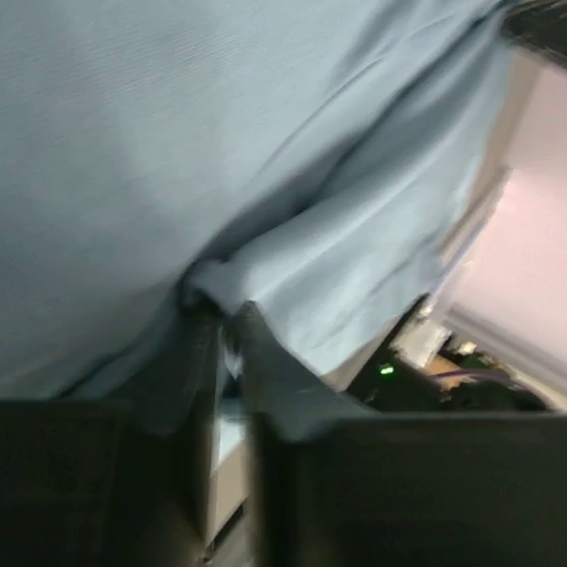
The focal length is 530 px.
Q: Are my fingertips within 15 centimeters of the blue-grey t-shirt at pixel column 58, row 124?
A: Yes.
